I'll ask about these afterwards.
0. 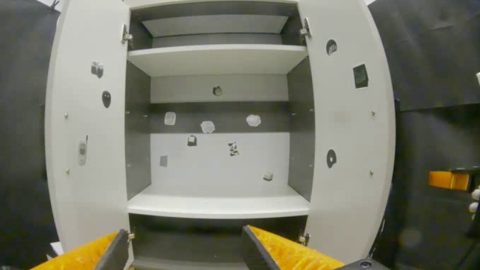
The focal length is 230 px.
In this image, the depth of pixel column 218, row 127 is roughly 741 millimetres.
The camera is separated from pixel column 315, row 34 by 457 millimetres.
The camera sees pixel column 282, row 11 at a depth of 564 millimetres.
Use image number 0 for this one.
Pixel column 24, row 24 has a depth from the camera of 585 millimetres.
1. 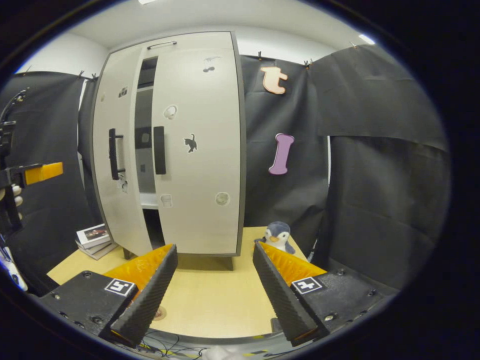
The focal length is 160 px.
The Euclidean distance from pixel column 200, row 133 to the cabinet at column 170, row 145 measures 87 millimetres.
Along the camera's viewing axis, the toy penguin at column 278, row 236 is 555 millimetres out.
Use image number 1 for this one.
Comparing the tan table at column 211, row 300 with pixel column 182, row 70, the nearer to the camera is pixel column 182, row 70.
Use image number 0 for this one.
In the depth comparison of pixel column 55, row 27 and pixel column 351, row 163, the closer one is pixel column 351, row 163.
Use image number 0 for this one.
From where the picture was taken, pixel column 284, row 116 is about 760 millimetres away.
